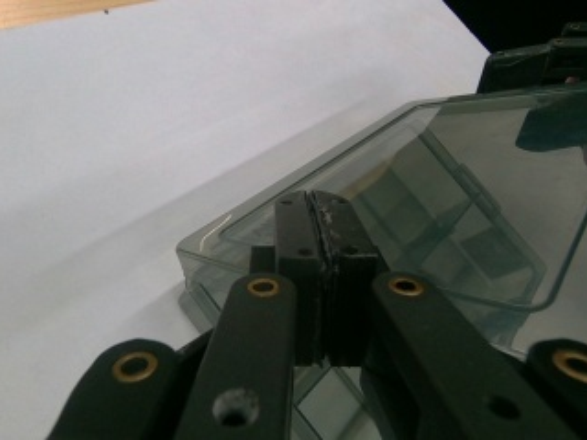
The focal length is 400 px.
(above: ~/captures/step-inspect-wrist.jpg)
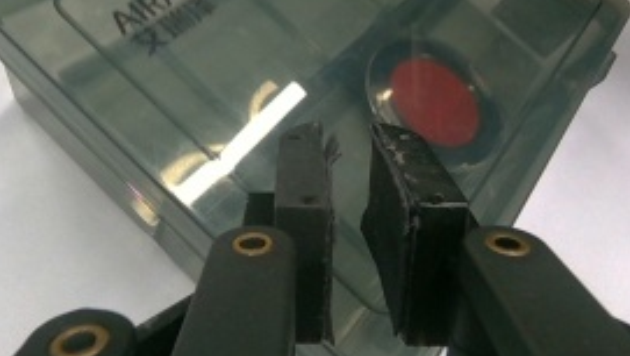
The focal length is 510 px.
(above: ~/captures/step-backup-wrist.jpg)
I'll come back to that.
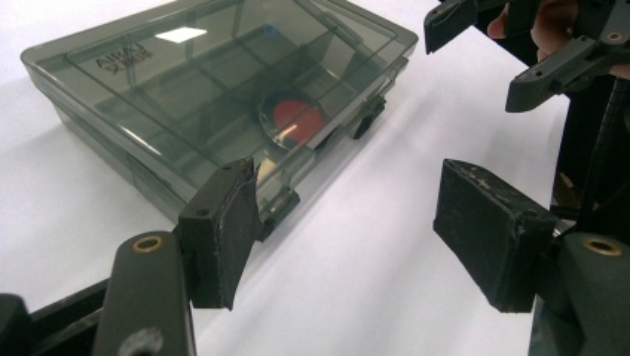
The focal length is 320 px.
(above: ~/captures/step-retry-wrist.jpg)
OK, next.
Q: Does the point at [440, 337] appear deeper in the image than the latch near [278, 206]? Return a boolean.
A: true
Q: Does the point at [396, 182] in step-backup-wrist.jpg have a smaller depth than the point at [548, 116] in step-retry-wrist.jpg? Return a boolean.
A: true
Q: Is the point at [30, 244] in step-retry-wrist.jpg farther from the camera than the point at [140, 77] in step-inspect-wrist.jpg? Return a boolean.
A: false
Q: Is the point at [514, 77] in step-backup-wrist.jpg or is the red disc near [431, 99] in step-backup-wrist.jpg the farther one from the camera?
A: the point at [514, 77] in step-backup-wrist.jpg
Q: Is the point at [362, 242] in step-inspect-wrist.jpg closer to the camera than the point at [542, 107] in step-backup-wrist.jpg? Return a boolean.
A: true
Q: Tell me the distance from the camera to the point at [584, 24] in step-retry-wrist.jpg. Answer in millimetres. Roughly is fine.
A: about 169mm
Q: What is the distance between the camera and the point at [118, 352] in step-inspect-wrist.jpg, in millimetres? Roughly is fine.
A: about 59mm
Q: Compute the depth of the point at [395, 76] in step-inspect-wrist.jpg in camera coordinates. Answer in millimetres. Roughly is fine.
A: about 361mm
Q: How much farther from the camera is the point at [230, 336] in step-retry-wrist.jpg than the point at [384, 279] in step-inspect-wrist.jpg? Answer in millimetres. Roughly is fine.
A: 88mm
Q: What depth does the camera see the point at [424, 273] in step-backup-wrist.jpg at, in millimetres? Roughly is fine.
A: about 81mm
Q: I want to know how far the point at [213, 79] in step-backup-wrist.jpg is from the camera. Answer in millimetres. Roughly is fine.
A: about 176mm
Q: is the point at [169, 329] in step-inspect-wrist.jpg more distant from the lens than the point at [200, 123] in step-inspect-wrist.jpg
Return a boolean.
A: false
